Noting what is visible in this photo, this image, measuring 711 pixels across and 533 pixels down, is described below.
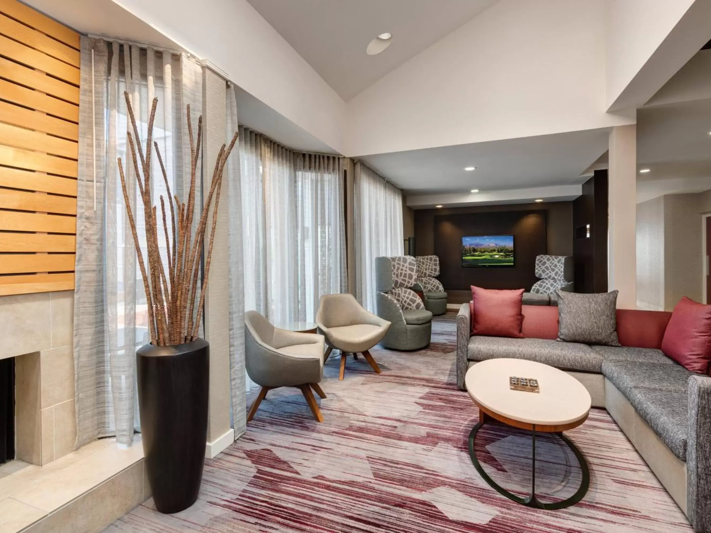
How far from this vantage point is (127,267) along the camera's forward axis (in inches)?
80.8

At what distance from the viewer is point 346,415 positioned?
2.84 m

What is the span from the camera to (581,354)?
3.01 meters

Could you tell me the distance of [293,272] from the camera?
400cm

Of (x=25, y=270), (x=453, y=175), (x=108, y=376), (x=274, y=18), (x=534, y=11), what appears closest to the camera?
(x=25, y=270)

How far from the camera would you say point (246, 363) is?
273 centimetres

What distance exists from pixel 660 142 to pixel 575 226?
2.23 meters

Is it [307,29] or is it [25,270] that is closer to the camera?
[25,270]

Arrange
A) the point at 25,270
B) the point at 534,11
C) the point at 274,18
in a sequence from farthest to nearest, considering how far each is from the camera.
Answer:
1. the point at 534,11
2. the point at 274,18
3. the point at 25,270

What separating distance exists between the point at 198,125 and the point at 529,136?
3.34m

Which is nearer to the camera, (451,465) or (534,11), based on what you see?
(451,465)

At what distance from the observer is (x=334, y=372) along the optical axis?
3.93 meters

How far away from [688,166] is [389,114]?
17.4ft

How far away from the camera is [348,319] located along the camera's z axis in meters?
4.09

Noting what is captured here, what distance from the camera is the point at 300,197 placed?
4241 millimetres

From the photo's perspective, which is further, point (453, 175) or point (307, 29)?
point (453, 175)

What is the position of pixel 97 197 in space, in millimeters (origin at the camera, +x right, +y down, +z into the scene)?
(-1483, -398, 2006)

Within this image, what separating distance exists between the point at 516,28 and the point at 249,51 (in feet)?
9.56

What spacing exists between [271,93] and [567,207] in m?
7.17

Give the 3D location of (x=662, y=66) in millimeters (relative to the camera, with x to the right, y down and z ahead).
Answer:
(2204, -1439, 2627)

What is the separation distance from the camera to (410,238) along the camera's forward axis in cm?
833

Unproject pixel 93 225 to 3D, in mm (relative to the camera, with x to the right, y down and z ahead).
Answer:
(-1497, -232, 1990)

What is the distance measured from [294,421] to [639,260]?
9760 millimetres
